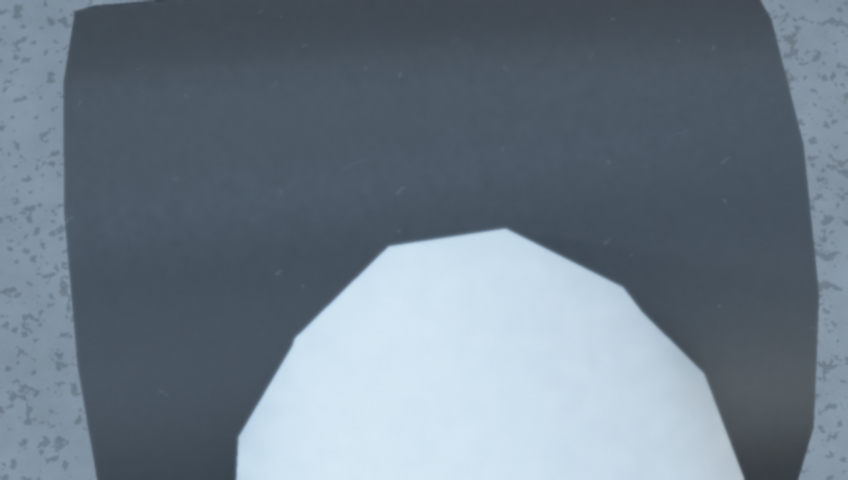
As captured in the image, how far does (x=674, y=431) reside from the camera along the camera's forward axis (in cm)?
23.3

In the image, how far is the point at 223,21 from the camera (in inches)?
10.81

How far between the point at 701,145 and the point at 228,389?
0.279ft

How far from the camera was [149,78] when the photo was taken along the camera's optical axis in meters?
0.261

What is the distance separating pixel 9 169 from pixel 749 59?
0.628m

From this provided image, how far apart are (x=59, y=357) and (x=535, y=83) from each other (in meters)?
0.561

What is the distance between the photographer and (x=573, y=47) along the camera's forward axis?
10.39 inches

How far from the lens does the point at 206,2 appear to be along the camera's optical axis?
11.03 inches

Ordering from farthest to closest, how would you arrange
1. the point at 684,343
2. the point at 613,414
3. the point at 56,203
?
the point at 56,203 > the point at 684,343 > the point at 613,414

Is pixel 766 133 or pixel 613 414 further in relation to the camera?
pixel 766 133

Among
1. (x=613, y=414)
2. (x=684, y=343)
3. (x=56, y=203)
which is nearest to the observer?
(x=613, y=414)

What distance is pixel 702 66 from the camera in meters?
0.262

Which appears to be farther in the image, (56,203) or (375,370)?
(56,203)

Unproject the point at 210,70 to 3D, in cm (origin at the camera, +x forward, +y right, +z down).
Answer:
(26.1, -3.5, -2.8)

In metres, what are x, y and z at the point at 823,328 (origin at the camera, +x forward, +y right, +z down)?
(0.788, 0.198, 0.044)

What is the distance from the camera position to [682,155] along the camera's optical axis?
25.4 cm

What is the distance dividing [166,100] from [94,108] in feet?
0.038

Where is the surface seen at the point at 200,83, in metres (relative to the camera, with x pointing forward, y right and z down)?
(0.260, -0.037, -0.026)

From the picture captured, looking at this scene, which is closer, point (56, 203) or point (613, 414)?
point (613, 414)

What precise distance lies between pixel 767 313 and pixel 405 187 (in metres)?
0.061

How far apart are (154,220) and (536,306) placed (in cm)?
6.1

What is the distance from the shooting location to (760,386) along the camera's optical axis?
0.855 ft

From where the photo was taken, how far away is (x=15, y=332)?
2.577 feet
